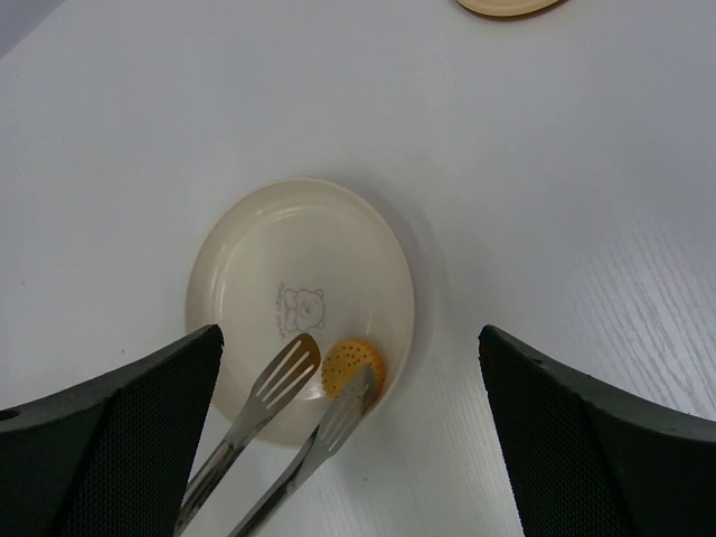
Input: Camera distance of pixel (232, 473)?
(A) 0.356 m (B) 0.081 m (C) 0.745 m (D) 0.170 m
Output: (A)
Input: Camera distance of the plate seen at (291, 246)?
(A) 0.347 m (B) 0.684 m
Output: (A)
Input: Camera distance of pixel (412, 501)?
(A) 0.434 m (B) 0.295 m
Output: (B)
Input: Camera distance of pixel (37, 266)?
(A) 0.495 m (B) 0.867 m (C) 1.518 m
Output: (A)
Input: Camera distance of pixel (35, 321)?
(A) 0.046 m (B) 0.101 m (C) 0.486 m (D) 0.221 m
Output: (C)
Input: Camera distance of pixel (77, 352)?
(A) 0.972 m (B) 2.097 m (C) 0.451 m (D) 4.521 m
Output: (C)
